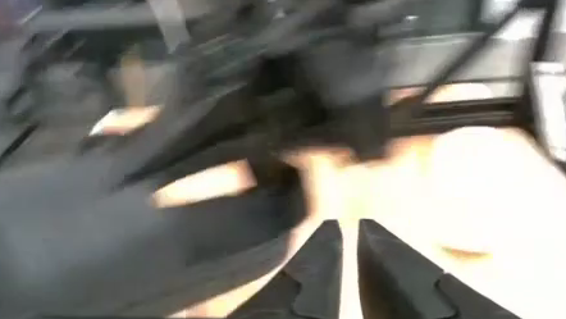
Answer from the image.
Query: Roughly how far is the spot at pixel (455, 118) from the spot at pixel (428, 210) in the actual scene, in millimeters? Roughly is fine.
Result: A string stretched from the spot at pixel (455, 118) to the spot at pixel (428, 210) would measure 221 mm.
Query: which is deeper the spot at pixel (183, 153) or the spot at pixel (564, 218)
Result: Of the spot at pixel (183, 153) and the spot at pixel (564, 218), the one farther from the camera is the spot at pixel (564, 218).
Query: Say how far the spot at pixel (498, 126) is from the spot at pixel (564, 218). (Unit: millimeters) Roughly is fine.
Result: The distance from the spot at pixel (498, 126) to the spot at pixel (564, 218) is 222 mm.
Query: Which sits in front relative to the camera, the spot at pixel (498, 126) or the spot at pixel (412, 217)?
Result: Checking the spot at pixel (498, 126) against the spot at pixel (412, 217), the one with less depth is the spot at pixel (412, 217).
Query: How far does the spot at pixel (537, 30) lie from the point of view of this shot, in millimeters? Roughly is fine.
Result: The camera sees the spot at pixel (537, 30) at a depth of 584 mm.
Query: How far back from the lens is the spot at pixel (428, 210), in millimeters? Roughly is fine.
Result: The z-distance from the camera to the spot at pixel (428, 210) is 520 mm.
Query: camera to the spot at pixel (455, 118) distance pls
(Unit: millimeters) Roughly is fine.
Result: Relative to the camera, the spot at pixel (455, 118) sits at a depth of 667 mm.
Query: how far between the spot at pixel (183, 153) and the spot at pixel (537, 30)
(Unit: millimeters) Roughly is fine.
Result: From the spot at pixel (183, 153) to the spot at pixel (537, 30) it is 595 mm.
